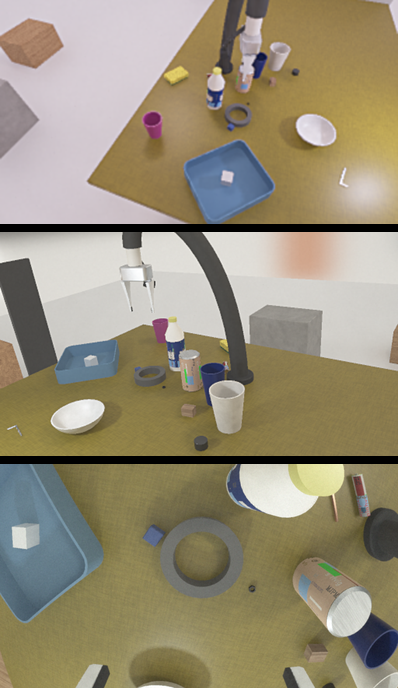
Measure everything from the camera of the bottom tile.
approach-axis distance from fingertips to the hex key @ (334, 508) (cm) = 23
approach-axis distance from fingertips to the block @ (153, 535) (cm) = 22
approach-axis distance from fingertips to the battery (cm) = 22
approach-axis distance from fingertips to the can @ (332, 596) (cm) = 13
approach-axis distance from fingertips to the bottle (cm) = 8
approach-axis distance from fingertips to the cup @ (380, 646) (cm) = 15
